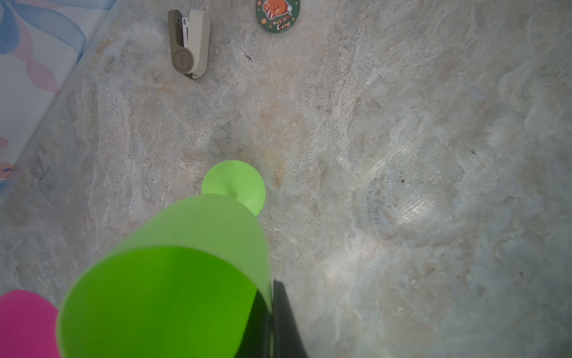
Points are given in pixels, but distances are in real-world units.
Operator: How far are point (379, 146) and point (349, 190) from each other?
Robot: approximately 6.0 centimeters
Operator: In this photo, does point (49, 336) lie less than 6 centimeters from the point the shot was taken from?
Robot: nope
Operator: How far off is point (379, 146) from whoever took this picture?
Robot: approximately 24.1 centimeters
